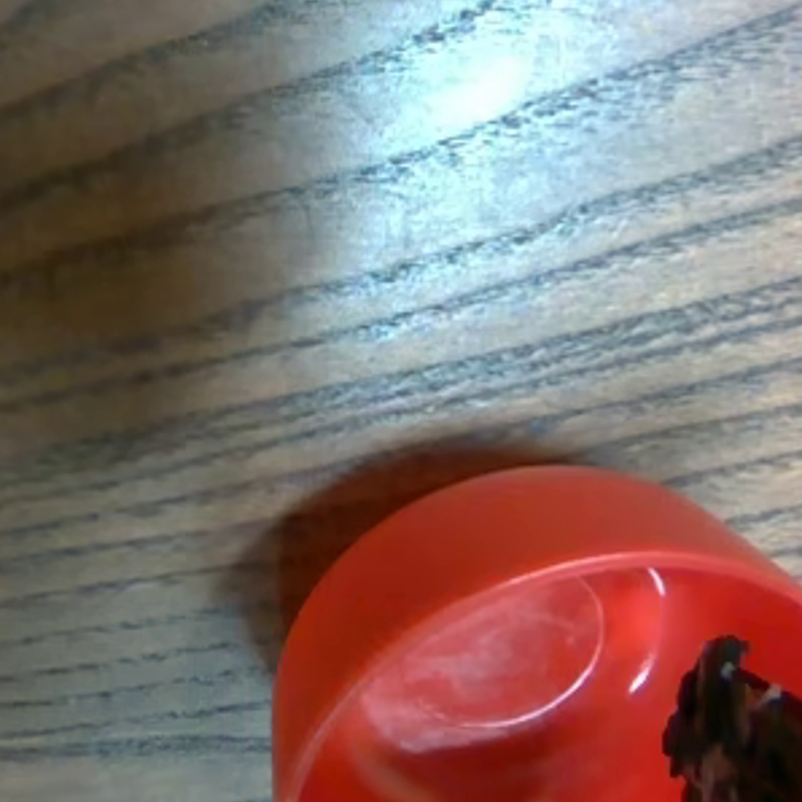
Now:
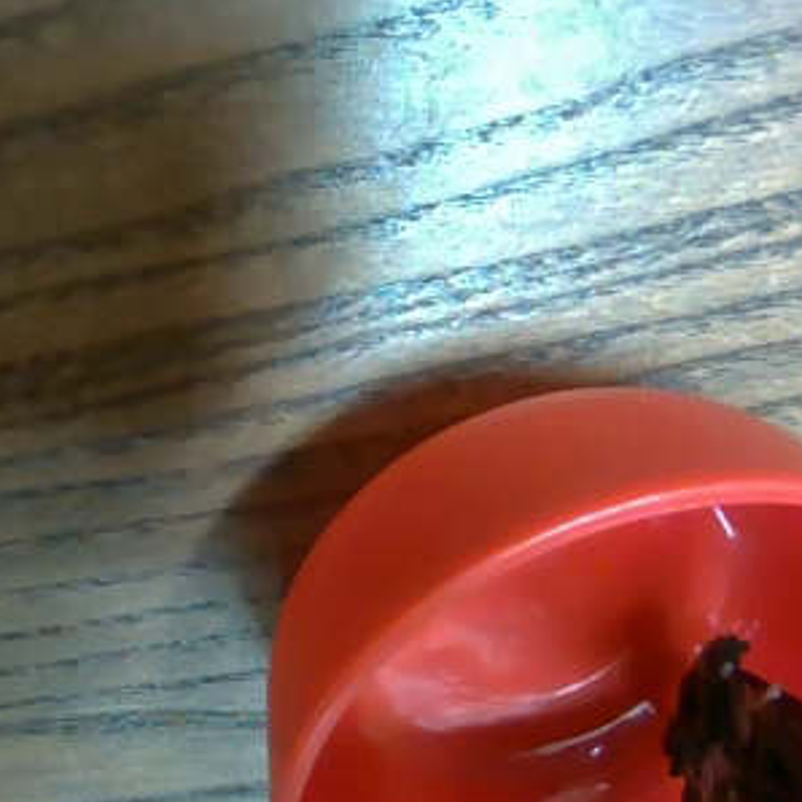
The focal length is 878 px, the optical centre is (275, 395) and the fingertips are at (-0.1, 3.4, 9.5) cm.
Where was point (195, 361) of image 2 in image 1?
[213, 441]
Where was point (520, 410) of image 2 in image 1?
[481, 484]
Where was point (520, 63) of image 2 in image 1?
[479, 200]
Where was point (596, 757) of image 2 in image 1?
[551, 777]
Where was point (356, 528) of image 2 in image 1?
[345, 584]
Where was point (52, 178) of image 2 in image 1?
[98, 296]
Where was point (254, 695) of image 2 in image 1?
[261, 722]
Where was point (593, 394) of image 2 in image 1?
[542, 470]
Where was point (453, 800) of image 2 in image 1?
out of view
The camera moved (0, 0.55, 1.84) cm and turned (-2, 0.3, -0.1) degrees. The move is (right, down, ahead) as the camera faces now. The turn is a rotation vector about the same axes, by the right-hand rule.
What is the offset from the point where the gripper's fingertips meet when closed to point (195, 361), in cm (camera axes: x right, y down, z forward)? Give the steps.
Match in image 1: (213, 441)
Lens distortion: small
With the camera's turn undone = (213, 441) rotated by (2, -0.3, 0.1) degrees = (208, 410)
Disparity in y = 410 − 361 = 49 px
Pixels from centre = 410 − 395 = 15 px
Depth = (focal length × move down − pixels from centre × move ahead) ÷ disparity = (878 × 0.55 − 15 × 1.84) ÷ 49 = (482.9 − 27.6) ÷ 49 = 455.3 ÷ 49 = 9.3 cm
Right of the camera = (x − centre x) × depth ÷ focal length = (195 − 275) × 9.3 ÷ 878 = -0.8 cm
Down from the camera = (y − centre y) × depth ÷ focal length = (361 − 395) × 9.3 ÷ 878 = -0.4 cm
From the fingertips = (right, down, depth) − fingertips = (-0.8, -0.4, 9.3) − (-0.1, 3.4, 9.5) = (-0.7, -3.8, -0.2) cm
Is that point where the fingertips would close? no
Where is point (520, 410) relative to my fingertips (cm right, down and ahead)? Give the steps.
Match in image 1: (481, 484)
Lens distortion: small
With the camera's turn undone = (481, 484) rotated by (2, -0.3, 0.1) degrees = (475, 453)
Disparity in x = 475 − 520 = -45 px
Pixels from centre = 475 − 275 = 200 px
Depth = (focal length × move right − pixels from centre × move ahead) ÷ disparity = (878 × 0 − 200 × 1.84) ÷ (-45) = (0 − 368) ÷ (-45) = -368 ÷ (-45) = 8.2 cm
Right of the camera = (x − centre x) × depth ÷ focal length = (520 − 275) × 8.2 ÷ 878 = 2.3 cm
Down from the camera = (y − centre y) × depth ÷ focal length = (410 − 395) × 8.2 ÷ 878 = 0.1 cm
From the fingertips = (right, down, depth) − fingertips = (2.3, 0.1, 8.2) − (-0.1, 3.4, 9.5) = (2.4, -3.3, -1.3) cm
Is that point where the fingertips would close? no
